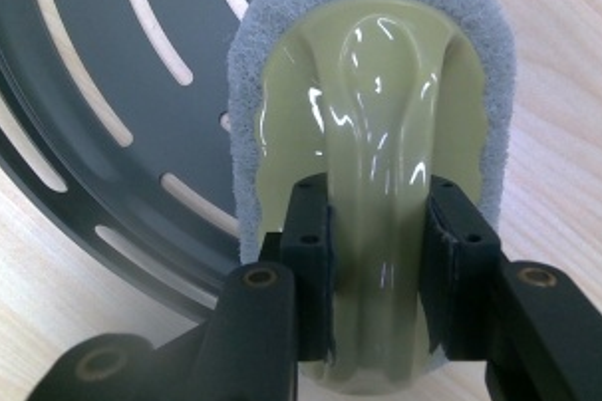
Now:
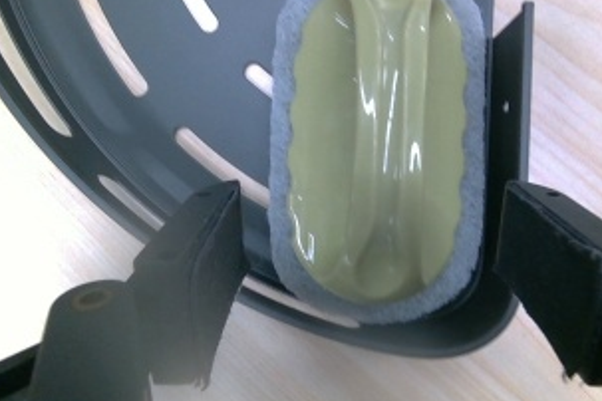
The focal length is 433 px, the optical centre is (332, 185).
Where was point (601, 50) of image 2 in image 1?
[541, 89]
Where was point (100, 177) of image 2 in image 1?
[96, 228]
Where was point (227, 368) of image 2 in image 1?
hidden
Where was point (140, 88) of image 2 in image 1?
[125, 139]
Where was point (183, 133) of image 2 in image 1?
[168, 179]
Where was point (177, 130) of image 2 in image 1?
[163, 175]
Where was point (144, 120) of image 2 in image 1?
[131, 168]
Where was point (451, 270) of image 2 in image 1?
hidden
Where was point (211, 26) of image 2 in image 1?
[187, 80]
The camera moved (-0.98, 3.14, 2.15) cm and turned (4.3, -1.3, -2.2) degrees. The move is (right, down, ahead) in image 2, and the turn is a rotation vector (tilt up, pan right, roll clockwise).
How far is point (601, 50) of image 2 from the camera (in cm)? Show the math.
In image 1: (541, 89)
Lens distortion: small
Corrected for the turn = (541, 89) rotated by (-4.3, 1.3, 2.2) degrees = (553, 130)
Shift in y = 130 - 50 = 80 px
Pixels from centre = 130 - 185 = -55 px
Depth = (focal length · move down - pixels from centre · move ahead) / shift = (433 · 3.14 - (-55) · 2.15) / 80 = (1359.62 - (-118.25)) / 80 = 1477.87 / 80 = 18.5 cm
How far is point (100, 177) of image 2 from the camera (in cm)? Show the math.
In image 1: (96, 228)
Lens distortion: small
Corrected for the turn = (96, 228) rotated by (-4.3, 1.3, 2.2) degrees = (104, 251)
Shift in y = 251 - 177 = 74 px
Pixels from centre = 251 - 185 = 66 px
Depth = (focal length · move down - pixels from centre · move ahead) / shift = (433 · 3.14 - 66 · 2.15) / 74 = (1359.62 - 141.9) / 74 = 1217.72 / 74 = 16.5 cm
